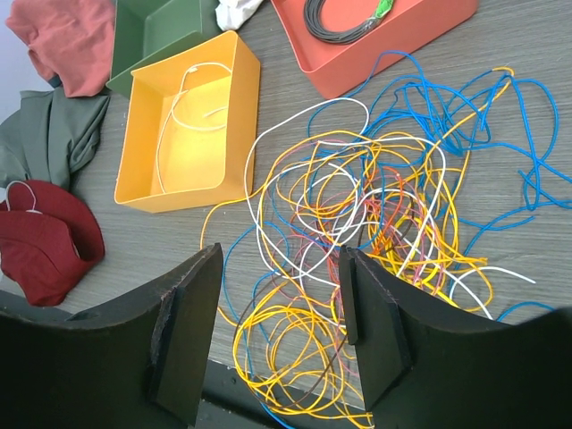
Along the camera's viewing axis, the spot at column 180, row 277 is 10.4 cm out.
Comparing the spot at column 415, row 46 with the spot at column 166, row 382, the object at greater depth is the spot at column 415, row 46.
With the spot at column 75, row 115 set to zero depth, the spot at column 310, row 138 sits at -19.8 cm.
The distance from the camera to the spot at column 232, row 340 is 38.7 cm.
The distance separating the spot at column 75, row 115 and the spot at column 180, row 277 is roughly 62.7 cm.
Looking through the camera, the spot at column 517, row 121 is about 30.8 cm away.
